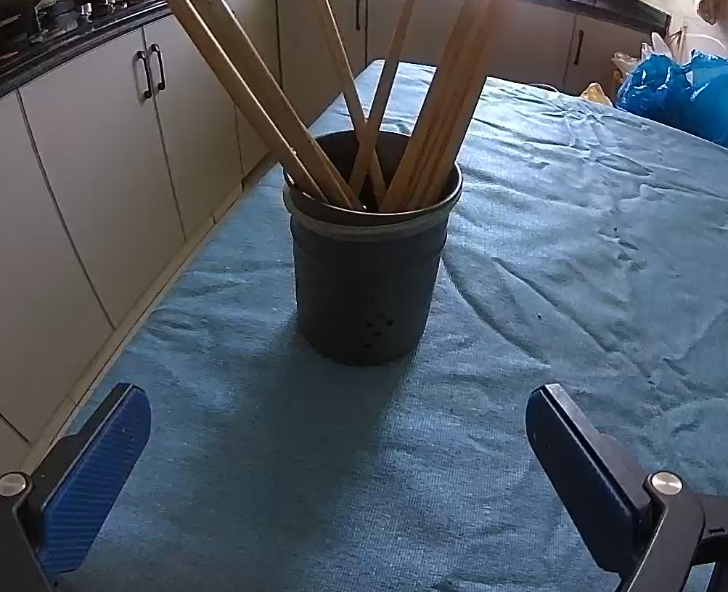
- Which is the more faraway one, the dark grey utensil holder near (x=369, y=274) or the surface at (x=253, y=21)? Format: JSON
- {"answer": "surface at (x=253, y=21)"}
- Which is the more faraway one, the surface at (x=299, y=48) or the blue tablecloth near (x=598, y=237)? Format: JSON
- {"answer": "surface at (x=299, y=48)"}
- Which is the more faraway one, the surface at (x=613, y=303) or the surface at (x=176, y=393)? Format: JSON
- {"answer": "surface at (x=613, y=303)"}
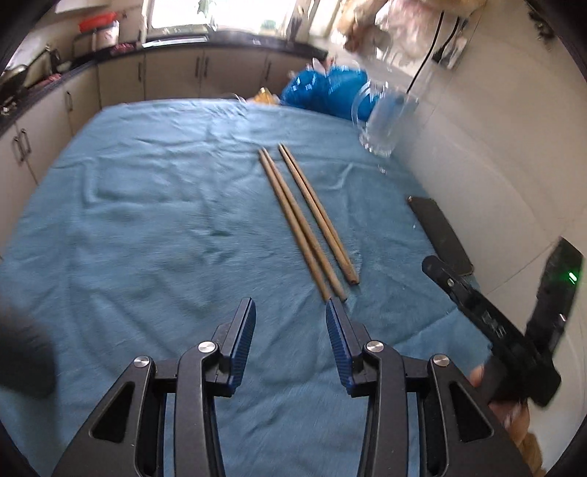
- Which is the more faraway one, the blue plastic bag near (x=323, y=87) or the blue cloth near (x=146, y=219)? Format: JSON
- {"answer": "blue plastic bag"}
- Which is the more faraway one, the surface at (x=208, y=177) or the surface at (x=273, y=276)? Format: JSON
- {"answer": "surface at (x=208, y=177)"}
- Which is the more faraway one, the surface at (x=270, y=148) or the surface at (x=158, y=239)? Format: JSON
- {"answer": "surface at (x=270, y=148)"}
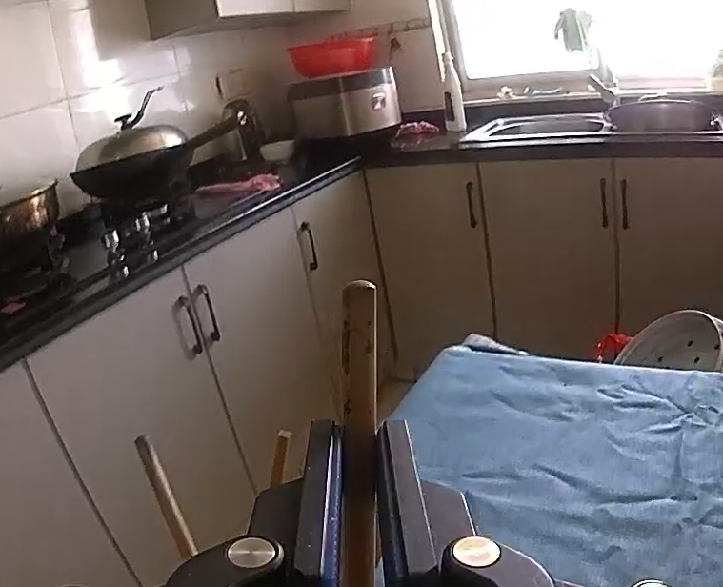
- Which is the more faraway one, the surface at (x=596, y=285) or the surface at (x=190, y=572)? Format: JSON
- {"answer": "surface at (x=596, y=285)"}
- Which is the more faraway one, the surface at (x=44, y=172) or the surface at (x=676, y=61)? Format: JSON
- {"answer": "surface at (x=676, y=61)"}
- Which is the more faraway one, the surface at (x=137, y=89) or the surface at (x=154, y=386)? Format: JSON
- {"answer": "surface at (x=137, y=89)"}
